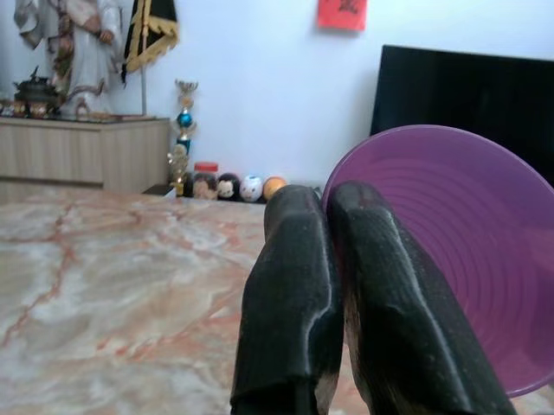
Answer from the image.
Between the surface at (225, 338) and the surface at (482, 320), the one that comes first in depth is the surface at (482, 320).
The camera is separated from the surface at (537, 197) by 4 in.
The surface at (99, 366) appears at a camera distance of 12 in.
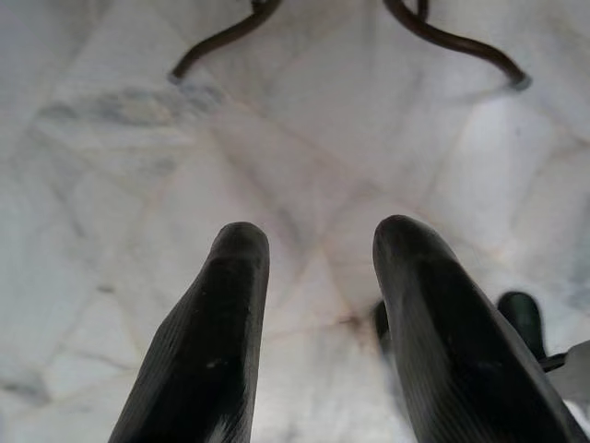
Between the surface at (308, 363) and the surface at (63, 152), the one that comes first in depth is the surface at (308, 363).
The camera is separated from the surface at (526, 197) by 24 in.
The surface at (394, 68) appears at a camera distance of 27 in.
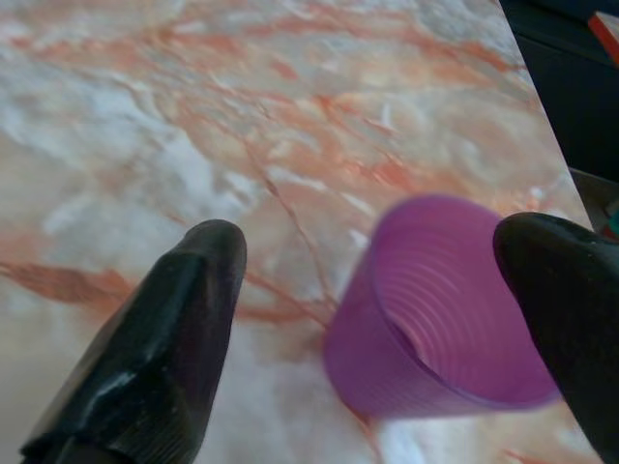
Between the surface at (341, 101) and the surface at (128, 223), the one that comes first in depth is the surface at (128, 223).
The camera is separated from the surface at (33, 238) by 7 in.
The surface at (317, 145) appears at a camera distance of 10 in.
